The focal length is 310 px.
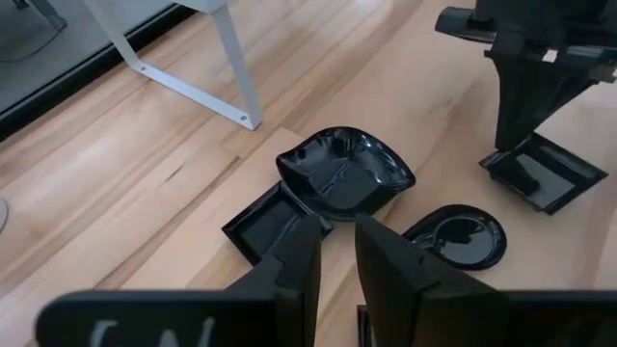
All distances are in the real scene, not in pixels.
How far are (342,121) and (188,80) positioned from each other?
0.648ft

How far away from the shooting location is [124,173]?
0.304 meters

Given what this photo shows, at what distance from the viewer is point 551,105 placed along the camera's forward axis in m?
0.233

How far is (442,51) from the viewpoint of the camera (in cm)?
36.1

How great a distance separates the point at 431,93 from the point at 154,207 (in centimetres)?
29.4

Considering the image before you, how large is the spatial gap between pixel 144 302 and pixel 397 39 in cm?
41.2

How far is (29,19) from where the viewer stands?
216.8cm

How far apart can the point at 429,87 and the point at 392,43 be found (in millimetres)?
85

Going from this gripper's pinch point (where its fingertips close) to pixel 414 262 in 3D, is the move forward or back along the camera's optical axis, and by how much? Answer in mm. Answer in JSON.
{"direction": "back", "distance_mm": 41}

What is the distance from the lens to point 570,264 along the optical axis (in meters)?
0.221

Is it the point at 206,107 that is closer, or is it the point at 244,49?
the point at 206,107

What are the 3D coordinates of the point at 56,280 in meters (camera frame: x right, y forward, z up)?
(-0.206, 0.250, -0.084)

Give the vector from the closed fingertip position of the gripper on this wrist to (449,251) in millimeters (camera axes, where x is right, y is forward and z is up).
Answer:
(90, 115, -34)

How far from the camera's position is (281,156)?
267mm

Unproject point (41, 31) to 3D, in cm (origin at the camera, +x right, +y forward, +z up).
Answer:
(-181.1, 208.0, 98.3)

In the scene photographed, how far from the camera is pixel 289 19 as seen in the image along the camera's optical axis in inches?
16.79

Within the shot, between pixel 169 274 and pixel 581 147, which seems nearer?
pixel 169 274

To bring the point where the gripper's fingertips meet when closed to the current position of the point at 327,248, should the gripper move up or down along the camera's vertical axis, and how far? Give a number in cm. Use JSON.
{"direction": "down", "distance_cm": 3.6}

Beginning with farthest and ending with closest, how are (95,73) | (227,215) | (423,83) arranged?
(95,73) → (423,83) → (227,215)

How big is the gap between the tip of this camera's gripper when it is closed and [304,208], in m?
0.143

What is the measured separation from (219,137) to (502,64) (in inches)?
10.11

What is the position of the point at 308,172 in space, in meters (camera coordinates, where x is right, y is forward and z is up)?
(-0.002, 0.260, 0.004)

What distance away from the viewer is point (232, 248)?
0.826ft

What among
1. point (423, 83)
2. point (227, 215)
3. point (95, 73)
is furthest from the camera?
point (95, 73)

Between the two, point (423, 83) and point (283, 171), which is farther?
point (423, 83)

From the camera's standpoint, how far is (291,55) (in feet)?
1.255

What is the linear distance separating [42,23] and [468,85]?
2872 mm
